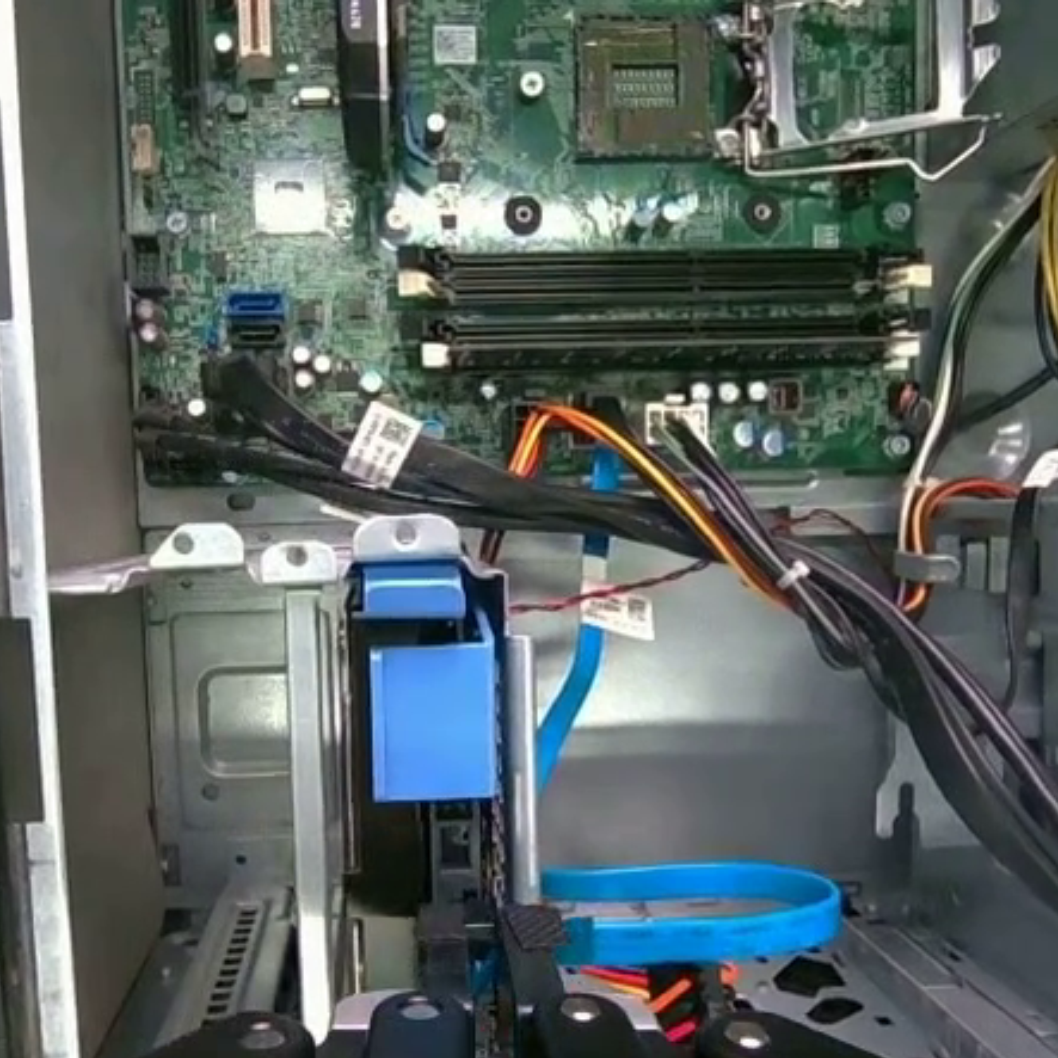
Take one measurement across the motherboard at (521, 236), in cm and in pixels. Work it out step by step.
Actual size ≈ 24.6 cm
Edge pixels: (127, 236), (913, 236)
Size in pixels = 913 - 127 = 786 px
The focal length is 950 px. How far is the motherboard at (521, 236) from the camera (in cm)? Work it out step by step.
Depth = focal length * actual size / size in pixels = 950 * 24.6 / 786 = 29.7 cm
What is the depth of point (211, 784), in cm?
31.6
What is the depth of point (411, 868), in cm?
16.6
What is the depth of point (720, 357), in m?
0.292
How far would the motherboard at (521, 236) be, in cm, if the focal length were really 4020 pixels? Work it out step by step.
Depth = focal length * actual size / size in pixels = 4020 * 24.6 / 786 = 125.8 cm
